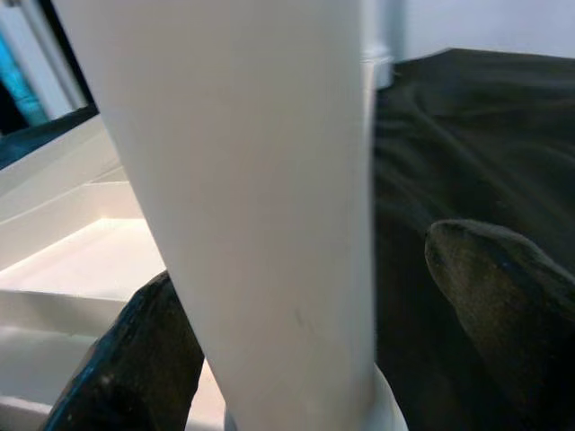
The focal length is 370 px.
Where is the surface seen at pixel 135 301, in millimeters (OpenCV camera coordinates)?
(-30, 18, 71)

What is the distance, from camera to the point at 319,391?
0.069 metres

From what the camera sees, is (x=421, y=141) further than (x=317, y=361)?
Yes

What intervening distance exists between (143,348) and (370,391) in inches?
2.00

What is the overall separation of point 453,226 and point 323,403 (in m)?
0.052

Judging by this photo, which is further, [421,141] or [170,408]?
[421,141]

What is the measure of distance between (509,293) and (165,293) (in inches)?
2.59

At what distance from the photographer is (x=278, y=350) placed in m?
0.065

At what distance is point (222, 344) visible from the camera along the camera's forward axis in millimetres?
68

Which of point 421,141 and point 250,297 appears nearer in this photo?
point 250,297

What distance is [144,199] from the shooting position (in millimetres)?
60

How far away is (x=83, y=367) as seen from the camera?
61 mm

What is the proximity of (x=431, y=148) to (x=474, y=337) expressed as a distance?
0.312 metres

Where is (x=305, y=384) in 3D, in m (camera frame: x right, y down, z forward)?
(0.003, 0.033, 0.068)

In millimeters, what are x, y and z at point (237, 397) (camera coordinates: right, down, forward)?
(-10, 38, 75)

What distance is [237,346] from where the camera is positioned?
0.067 m

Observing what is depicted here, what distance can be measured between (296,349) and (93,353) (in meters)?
0.035

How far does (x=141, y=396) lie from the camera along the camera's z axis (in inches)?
2.50

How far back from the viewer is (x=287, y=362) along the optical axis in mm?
66

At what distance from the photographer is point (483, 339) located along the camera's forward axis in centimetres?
7.5
